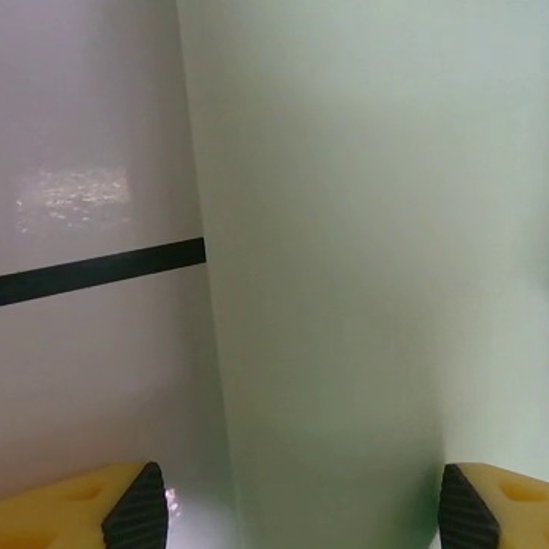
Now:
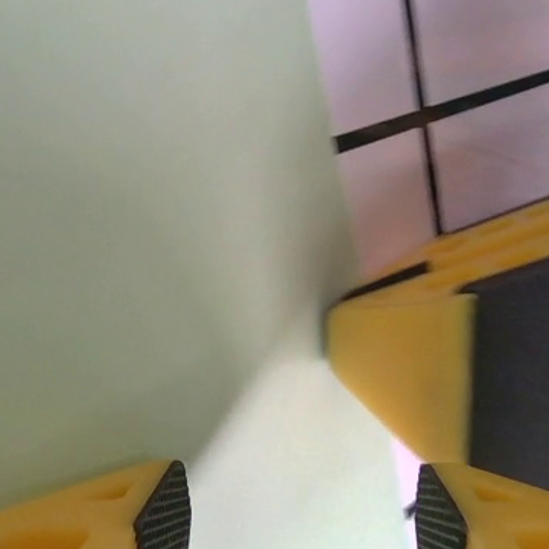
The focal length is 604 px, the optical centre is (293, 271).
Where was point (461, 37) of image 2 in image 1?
out of view
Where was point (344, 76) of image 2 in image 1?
out of view
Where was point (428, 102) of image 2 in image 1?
out of view
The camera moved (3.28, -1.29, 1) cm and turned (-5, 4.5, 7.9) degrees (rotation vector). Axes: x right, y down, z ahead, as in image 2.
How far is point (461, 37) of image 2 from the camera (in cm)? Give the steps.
Same point in image 1: out of view, so can't triangulate
Depth ≈ 15.1 cm
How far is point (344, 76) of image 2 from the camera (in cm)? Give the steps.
Same point in image 1: out of view, so can't triangulate
Depth ≈ 12.9 cm
